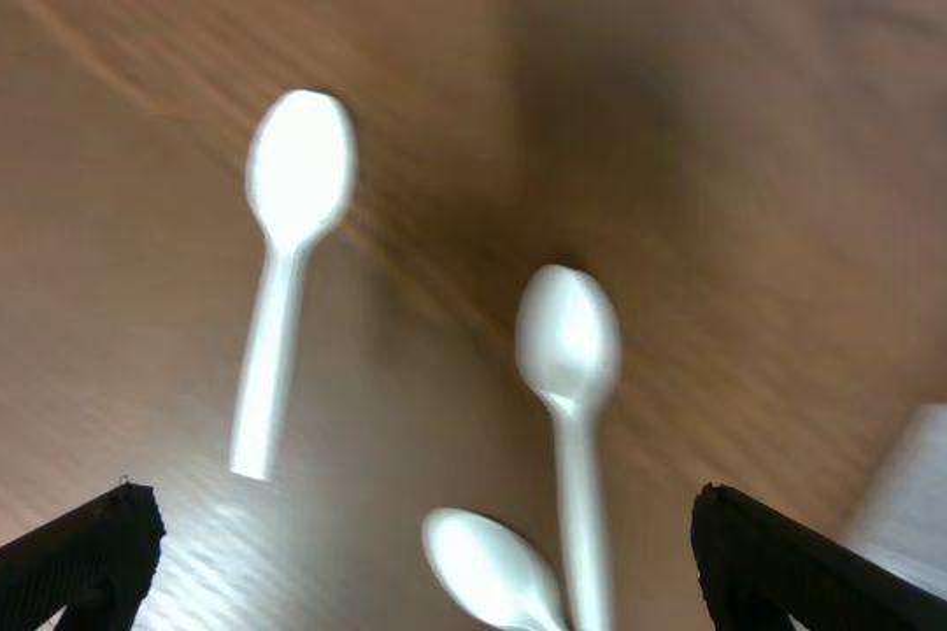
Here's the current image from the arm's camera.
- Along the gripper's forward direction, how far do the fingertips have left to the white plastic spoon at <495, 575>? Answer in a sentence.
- In the gripper's forward direction, the gap from the tips to the white plastic spoon at <495, 575> measures 10.6 cm.
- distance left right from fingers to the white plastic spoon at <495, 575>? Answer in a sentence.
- Compared with the fingertips, the white plastic spoon at <495, 575> sits off to the side by 3.5 cm to the right.
